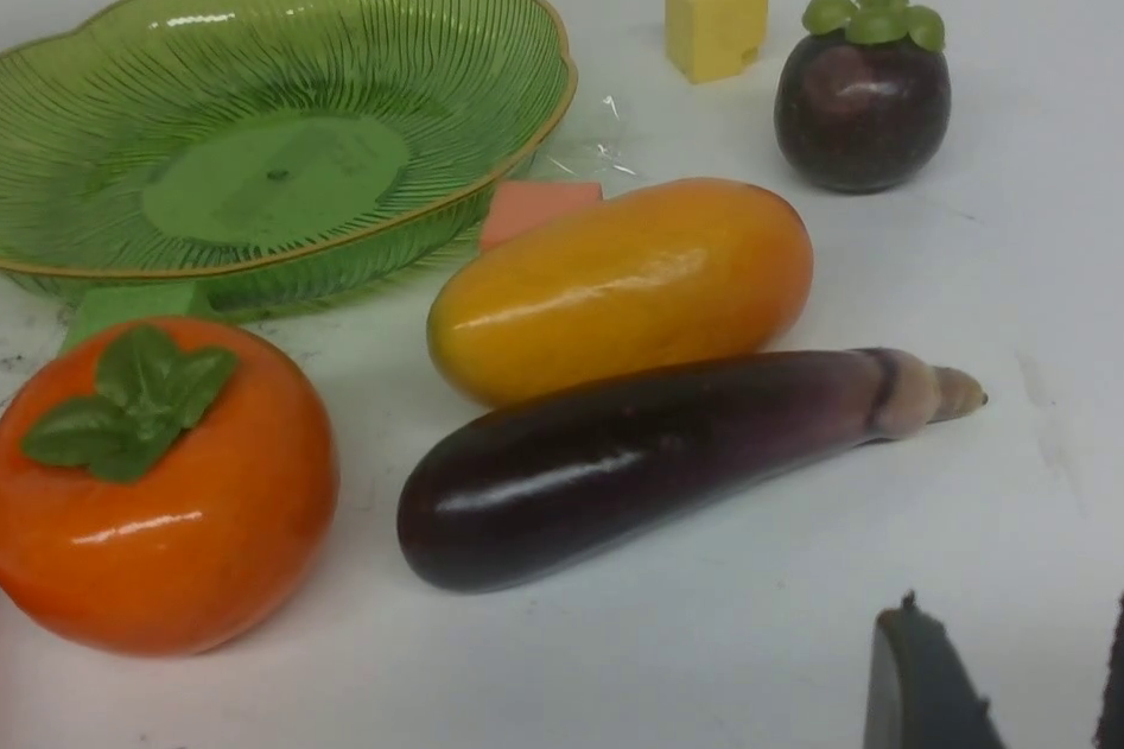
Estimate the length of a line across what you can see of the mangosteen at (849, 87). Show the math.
Physical size ≈ 5.9 cm
Endpoints: (778, 87), (951, 87)
Size in pixels = 951 − 778 = 173 px
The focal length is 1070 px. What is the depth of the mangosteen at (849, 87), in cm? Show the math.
Distance = focal length × physical size / size in pixels = 1070 × 5.9 / 173 = 36.5 cm
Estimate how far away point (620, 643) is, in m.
0.262
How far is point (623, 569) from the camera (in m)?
0.279
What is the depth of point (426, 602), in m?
0.276
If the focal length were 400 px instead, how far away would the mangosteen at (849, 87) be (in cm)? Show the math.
Distance = focal length × physical size / size in pixels = 400 × 5.9 / 173 = 13.6 cm
